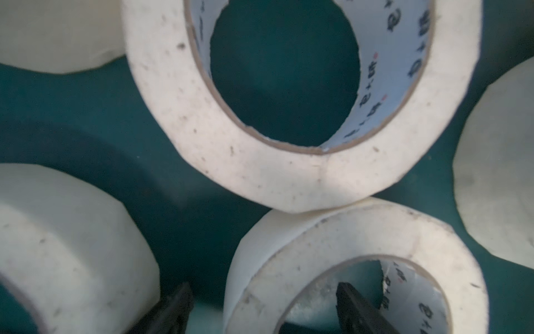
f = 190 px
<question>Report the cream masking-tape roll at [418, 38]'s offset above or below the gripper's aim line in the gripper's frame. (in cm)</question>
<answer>It's 9.8 centimetres up.</answer>
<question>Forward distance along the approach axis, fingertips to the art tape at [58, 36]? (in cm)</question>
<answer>Around 2.4 centimetres forward.</answer>
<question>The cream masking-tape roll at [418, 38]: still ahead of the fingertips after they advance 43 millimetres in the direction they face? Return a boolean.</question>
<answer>False</answer>
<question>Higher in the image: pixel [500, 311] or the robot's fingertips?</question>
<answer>In the image, the robot's fingertips appear higher than pixel [500, 311].</answer>
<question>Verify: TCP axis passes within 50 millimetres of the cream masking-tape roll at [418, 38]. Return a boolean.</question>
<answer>False</answer>
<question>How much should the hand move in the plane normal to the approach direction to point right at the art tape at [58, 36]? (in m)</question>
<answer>You'd move 0.079 metres left and 0.100 metres up.</answer>
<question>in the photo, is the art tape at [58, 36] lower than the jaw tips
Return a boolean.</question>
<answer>False.</answer>
